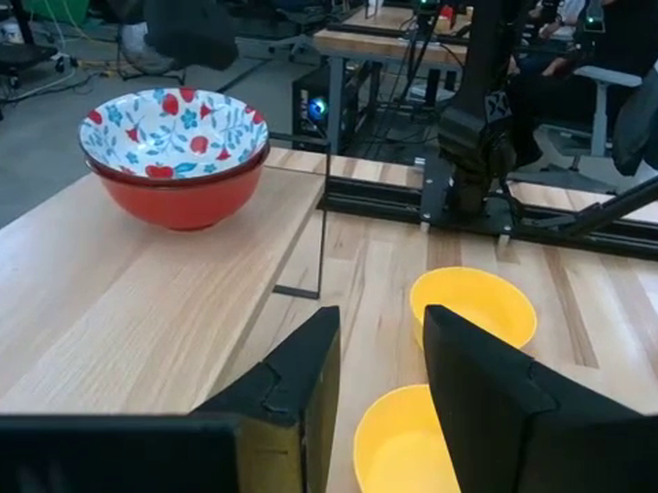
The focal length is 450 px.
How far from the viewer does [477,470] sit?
7.5cm

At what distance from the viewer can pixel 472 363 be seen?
0.08m

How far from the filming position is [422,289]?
1.471 ft

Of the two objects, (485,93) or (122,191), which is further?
(485,93)

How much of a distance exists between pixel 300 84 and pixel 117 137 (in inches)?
90.02

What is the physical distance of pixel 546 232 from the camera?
1.919 ft

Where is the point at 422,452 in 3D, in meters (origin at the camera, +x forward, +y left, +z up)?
(0.339, -0.073, -0.160)

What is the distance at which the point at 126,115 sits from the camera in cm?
32.1

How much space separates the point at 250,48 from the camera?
4.72 m

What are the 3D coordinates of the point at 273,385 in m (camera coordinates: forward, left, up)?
(0.066, 0.008, -0.021)

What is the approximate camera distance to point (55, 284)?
0.886 ft

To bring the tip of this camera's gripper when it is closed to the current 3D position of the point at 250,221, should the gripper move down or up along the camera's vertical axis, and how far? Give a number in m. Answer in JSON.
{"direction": "up", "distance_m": 0.039}

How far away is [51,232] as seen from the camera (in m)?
0.32

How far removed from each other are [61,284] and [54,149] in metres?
2.86

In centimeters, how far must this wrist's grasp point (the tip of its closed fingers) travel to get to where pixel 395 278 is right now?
41.9

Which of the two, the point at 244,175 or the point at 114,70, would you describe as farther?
the point at 114,70

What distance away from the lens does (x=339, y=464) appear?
1.095 feet

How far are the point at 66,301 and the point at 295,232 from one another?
0.495 ft

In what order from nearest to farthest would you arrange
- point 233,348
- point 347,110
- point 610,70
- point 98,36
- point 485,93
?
point 233,348 < point 485,93 < point 610,70 < point 347,110 < point 98,36

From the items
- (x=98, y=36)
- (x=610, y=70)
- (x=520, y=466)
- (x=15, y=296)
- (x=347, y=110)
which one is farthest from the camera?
(x=98, y=36)

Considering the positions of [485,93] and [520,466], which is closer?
[520,466]

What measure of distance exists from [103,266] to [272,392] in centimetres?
26.1

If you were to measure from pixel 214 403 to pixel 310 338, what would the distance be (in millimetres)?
26

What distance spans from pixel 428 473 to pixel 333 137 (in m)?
1.85

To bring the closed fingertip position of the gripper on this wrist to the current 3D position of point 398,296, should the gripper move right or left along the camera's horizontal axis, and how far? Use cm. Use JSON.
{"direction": "right", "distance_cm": 6.4}

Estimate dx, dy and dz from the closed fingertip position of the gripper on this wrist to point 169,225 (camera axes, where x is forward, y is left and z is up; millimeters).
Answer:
(192, 121, 34)

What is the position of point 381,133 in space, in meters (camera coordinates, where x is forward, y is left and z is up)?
(2.784, -0.334, 0.709)
